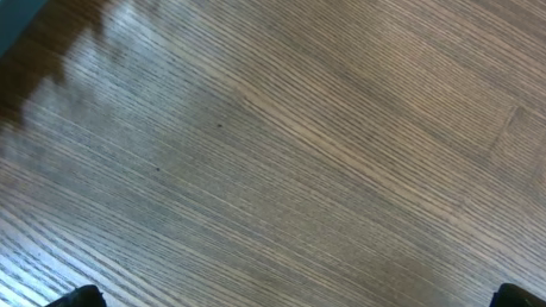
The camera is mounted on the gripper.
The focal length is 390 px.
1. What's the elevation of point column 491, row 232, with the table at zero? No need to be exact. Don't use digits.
Zero centimetres.
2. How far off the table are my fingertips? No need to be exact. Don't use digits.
Fifteen centimetres.
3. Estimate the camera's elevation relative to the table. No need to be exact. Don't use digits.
Twenty-five centimetres.
